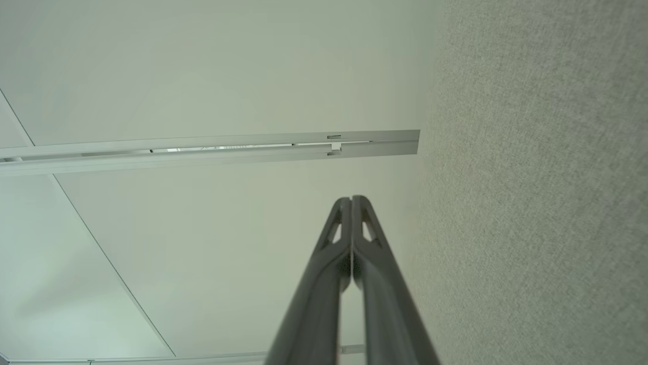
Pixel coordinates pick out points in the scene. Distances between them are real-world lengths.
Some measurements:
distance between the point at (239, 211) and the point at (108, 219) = 0.39 m
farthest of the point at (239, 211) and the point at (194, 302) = The point at (194, 302)
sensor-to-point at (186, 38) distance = 0.63 m
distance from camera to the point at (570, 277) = 0.14 m
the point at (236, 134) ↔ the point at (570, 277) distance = 0.73 m
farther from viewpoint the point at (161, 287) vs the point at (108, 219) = The point at (161, 287)
